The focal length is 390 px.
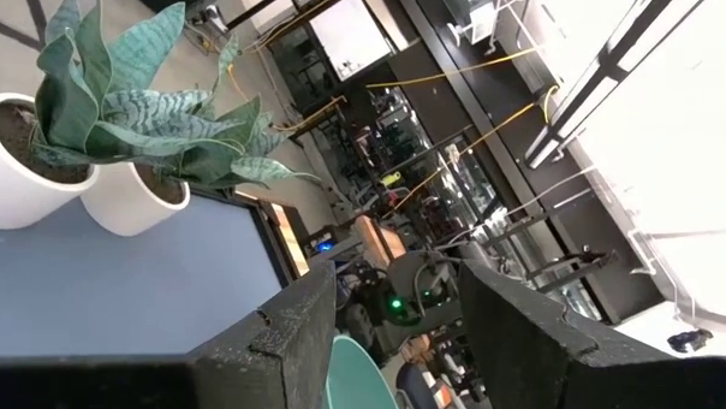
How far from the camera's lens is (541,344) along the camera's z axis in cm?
6.6

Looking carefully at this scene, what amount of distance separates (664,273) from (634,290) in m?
0.310

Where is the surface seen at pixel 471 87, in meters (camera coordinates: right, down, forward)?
(1.229, -1.324, 4.415)

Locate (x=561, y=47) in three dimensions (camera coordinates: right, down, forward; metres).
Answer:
(1.904, -1.502, 3.725)

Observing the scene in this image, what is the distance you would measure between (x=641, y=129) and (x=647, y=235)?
1178 mm

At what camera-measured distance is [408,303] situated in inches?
21.70

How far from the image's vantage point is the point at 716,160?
9.176 ft

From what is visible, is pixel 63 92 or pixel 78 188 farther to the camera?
pixel 78 188

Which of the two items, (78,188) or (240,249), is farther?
(240,249)

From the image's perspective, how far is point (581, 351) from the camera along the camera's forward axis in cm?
5.8

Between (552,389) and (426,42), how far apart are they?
4873mm

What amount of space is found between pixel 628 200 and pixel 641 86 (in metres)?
1.249

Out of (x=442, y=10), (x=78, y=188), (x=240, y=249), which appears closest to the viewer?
(x=78, y=188)

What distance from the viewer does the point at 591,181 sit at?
4086mm

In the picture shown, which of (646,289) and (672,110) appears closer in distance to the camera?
(672,110)

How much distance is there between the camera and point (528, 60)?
14.112ft

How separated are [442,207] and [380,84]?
1.531m

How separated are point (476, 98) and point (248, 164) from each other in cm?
433.5

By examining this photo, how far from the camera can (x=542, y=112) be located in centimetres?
433.5

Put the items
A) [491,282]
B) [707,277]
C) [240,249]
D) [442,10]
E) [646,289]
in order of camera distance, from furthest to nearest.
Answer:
1. [442,10]
2. [646,289]
3. [707,277]
4. [240,249]
5. [491,282]

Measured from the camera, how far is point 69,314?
0.365 m

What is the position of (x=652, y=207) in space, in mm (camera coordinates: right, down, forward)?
(2709, 29, 3620)

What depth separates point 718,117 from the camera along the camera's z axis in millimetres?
2634
